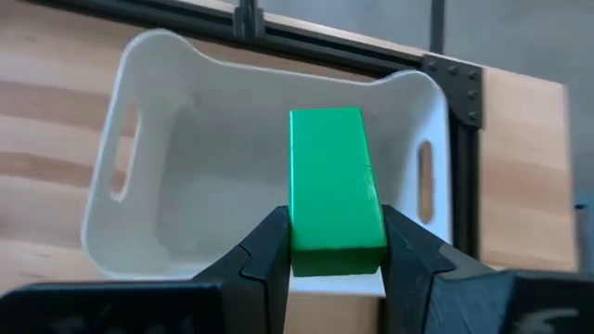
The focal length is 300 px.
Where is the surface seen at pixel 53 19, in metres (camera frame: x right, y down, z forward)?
(-0.208, -0.125, 0.250)

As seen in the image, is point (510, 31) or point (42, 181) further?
point (510, 31)

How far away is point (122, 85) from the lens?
167 millimetres

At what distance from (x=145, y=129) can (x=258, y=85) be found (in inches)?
3.29

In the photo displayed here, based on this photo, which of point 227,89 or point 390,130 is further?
point 390,130

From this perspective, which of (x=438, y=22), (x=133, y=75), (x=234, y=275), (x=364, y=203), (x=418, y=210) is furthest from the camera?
(x=438, y=22)

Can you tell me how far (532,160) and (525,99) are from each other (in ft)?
0.210

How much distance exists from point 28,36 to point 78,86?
0.193 feet

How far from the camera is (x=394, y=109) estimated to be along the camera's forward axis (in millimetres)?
231

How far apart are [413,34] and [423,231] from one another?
1.581m

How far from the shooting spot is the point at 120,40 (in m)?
0.255

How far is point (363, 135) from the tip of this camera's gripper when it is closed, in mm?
34

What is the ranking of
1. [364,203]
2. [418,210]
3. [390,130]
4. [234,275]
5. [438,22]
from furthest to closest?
[438,22], [390,130], [418,210], [364,203], [234,275]

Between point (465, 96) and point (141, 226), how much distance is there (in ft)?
0.945

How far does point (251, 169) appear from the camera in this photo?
24.8 centimetres

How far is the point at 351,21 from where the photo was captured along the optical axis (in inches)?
54.41

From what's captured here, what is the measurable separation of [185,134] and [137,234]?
0.277 ft

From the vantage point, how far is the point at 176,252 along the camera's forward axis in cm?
22.7

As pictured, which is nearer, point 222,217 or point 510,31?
point 222,217

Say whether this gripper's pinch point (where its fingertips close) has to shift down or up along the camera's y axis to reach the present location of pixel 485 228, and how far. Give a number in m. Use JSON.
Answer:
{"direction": "down", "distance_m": 0.036}

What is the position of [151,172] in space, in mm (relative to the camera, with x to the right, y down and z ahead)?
(-108, 3, 215)

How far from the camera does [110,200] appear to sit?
6.51 inches

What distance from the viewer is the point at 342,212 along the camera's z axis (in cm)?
9.8

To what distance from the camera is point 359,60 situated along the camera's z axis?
0.893 ft

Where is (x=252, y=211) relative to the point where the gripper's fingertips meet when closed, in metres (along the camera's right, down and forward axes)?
(-0.050, 0.016, 0.132)

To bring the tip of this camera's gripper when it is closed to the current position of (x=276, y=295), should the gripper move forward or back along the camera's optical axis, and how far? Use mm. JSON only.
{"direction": "back", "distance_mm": 31}

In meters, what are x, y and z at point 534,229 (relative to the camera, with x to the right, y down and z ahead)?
(0.216, 0.057, 0.278)
